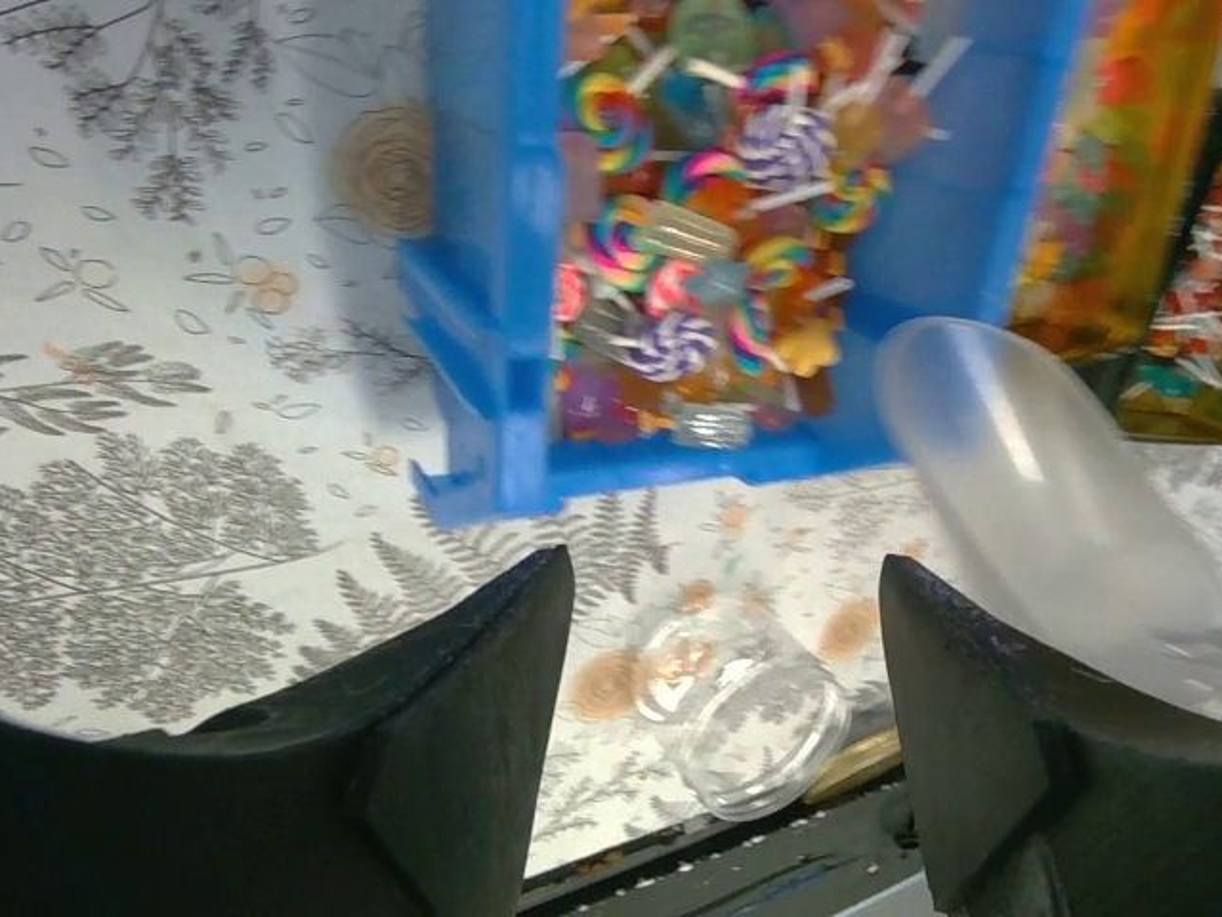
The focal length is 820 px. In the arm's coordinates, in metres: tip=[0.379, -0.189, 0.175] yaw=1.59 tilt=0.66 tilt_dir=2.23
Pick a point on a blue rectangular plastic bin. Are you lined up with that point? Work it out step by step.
Blue rectangular plastic bin: pixel (930, 258)
Spot straight below the gripper: (464, 319)
Offset right in the image ≈ 0.122 m
Offset up in the image ≈ 0.024 m
Image right, in the arm's axes = (cos(yaw), sin(yaw)) = (cos(1.59), sin(1.59)) = (-0.019, 1.000)
Image up, in the arm's axes = (-sin(yaw), cos(yaw)) = (-1.000, -0.019)
Move = offset right × image right + offset up × image up = 0.122 × (-0.019, 1.000) + 0.024 × (-1.000, -0.019) = (-0.026, 0.122) m
New position = tip + move = (0.379, -0.189) + (-0.026, 0.122) = (0.353, -0.067) m
Length of the move = √((-0.026)² + 0.122²) = 0.125 m
Lined up (within 0.02 m)? 0.125 ≥ 0.02, so no
